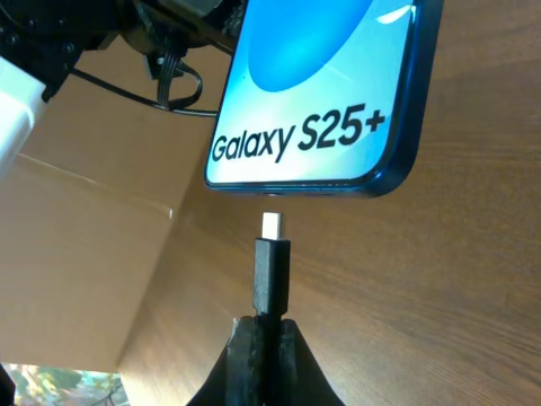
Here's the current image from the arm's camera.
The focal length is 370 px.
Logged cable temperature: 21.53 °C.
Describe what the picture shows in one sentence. A black gripper holds a cable with its metal plug pointing at the bottom edge of a Galaxy S25+ phone, above a brown wood-grain surface with part of another robot arm at the upper left.
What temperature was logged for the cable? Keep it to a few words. 21.53 °C
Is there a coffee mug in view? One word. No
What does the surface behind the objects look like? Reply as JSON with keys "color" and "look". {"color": "brown", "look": "wood grain"}
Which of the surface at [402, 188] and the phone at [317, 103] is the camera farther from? surface at [402, 188]
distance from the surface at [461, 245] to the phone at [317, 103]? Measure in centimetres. 29.5
